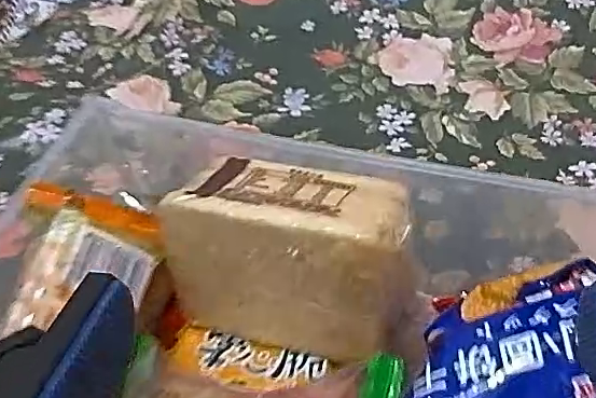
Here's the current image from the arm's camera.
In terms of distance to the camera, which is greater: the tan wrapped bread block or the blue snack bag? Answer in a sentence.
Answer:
The farther one is the tan wrapped bread block.
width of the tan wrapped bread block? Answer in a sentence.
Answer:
I'd put it at 3.2 inches.
